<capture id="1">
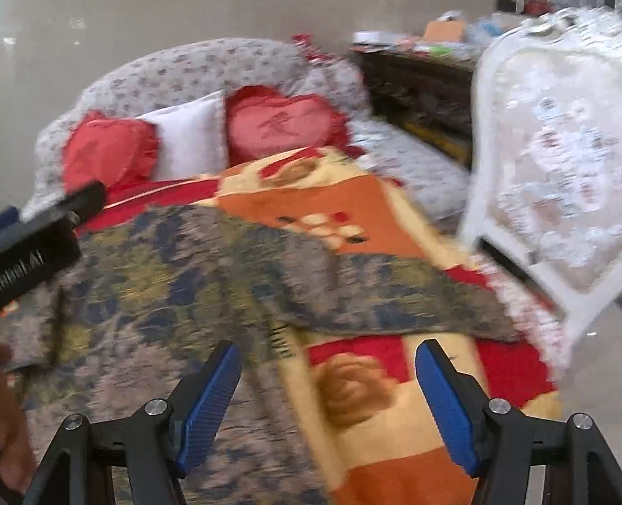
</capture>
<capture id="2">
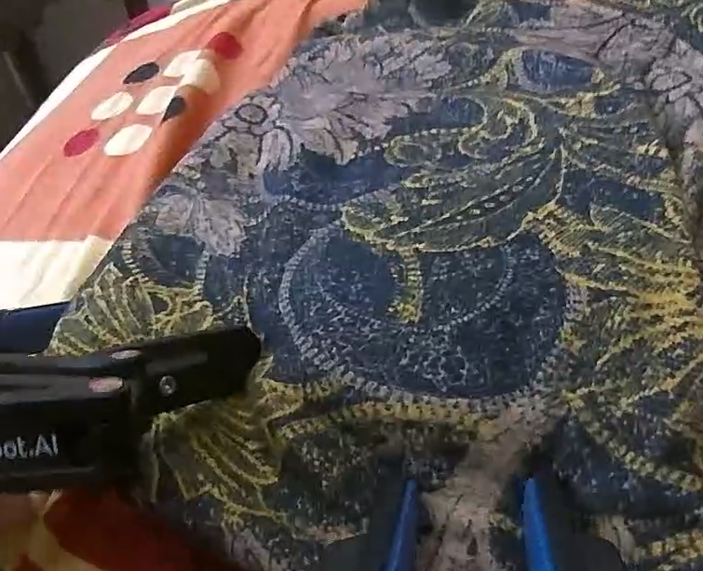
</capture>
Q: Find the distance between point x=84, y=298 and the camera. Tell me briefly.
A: 19 cm or so.
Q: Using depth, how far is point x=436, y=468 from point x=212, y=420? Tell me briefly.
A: Around 6 cm.
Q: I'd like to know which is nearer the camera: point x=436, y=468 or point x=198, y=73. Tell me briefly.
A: Looks like point x=436, y=468.
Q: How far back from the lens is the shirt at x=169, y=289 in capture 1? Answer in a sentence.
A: It's 41 cm away.
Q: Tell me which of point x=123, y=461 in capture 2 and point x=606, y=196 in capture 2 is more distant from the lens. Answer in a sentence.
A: The more distant is point x=606, y=196 in capture 2.
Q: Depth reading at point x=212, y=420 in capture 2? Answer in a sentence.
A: The camera is 15 cm from point x=212, y=420 in capture 2.
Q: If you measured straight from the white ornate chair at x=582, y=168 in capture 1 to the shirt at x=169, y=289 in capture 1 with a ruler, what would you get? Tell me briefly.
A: Close to 67 cm.
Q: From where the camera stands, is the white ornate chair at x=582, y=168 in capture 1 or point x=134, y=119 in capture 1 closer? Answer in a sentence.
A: It looks like the white ornate chair at x=582, y=168 in capture 1 is nearer.
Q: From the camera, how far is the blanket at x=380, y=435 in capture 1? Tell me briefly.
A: Depth: 31 cm.
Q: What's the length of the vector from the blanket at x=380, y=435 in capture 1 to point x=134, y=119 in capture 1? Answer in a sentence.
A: I get 101 cm.
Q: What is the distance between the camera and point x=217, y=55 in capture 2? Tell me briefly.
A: Around 37 cm.
